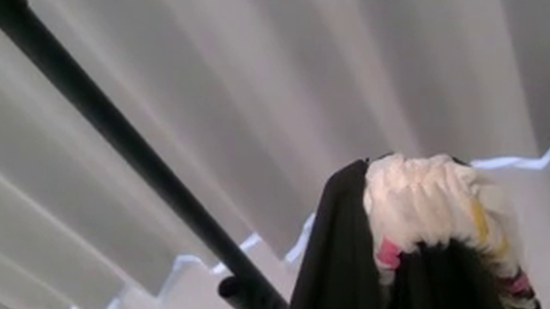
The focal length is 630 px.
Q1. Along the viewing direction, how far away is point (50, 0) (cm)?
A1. 105.8 centimeters.

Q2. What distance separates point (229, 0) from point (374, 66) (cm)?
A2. 29.3 centimeters.

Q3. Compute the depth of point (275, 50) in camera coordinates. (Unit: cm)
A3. 115.5 centimeters.

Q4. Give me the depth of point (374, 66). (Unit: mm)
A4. 1172 millimeters.

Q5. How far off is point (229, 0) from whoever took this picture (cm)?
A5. 107.4 centimeters.

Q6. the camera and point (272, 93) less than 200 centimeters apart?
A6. Yes.

